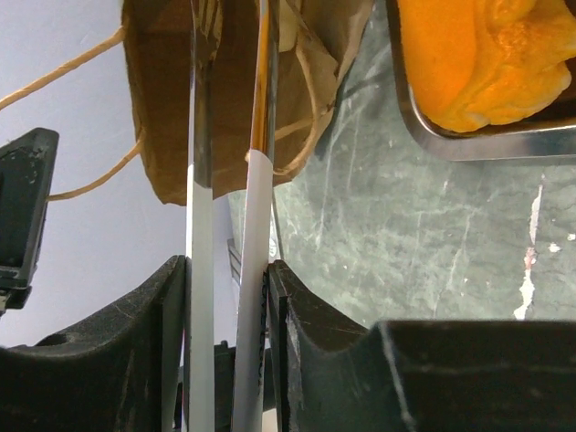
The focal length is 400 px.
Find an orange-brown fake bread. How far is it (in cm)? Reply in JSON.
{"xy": [489, 49], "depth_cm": 13.0}
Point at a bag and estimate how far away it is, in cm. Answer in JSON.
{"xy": [314, 64], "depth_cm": 26.7}
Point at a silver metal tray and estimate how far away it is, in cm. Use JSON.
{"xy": [575, 128], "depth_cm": 13.0}
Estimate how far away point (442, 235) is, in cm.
21.3
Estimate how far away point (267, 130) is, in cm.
14.8
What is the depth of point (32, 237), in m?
0.205
